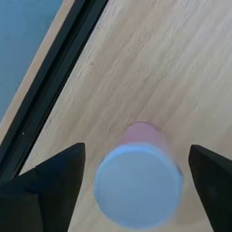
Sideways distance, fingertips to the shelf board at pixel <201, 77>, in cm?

About 3.6cm right.

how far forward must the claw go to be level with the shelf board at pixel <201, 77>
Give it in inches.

Still 0.8in.

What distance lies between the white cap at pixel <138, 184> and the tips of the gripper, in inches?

It's 1.8in.

